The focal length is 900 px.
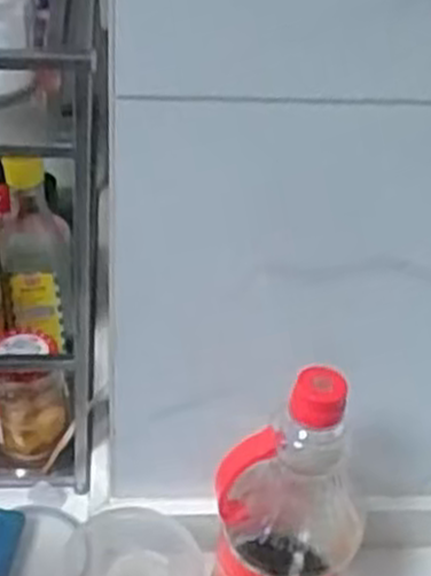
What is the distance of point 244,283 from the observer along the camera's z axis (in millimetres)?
610

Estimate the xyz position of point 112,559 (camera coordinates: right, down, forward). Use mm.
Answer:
(-85, 226, 745)

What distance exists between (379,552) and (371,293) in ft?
0.885

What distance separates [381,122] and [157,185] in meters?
0.143

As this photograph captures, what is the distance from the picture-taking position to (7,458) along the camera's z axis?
810mm

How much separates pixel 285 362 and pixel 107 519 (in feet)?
0.701

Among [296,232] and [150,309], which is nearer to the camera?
[296,232]

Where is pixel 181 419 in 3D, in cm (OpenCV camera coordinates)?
(-2.5, 9.8, 67.1)

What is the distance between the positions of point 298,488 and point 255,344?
5.69 inches

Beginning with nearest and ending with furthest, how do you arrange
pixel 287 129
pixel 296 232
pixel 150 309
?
1. pixel 287 129
2. pixel 296 232
3. pixel 150 309

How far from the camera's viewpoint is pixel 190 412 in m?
0.665

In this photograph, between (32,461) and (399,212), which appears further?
(32,461)

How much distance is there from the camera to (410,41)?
1.633ft

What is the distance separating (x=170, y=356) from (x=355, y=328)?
134mm

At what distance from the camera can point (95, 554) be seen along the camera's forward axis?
2.438 ft

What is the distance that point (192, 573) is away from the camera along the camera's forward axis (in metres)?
0.744

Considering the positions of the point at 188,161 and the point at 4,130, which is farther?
the point at 4,130

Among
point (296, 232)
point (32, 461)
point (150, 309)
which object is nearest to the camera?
point (296, 232)

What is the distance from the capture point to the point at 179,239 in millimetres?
600

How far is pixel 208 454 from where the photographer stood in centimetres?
69.4

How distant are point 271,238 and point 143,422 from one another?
0.604 ft

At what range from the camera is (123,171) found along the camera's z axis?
56.3cm

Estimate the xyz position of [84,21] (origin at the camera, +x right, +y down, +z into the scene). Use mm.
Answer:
(-82, -165, 563)
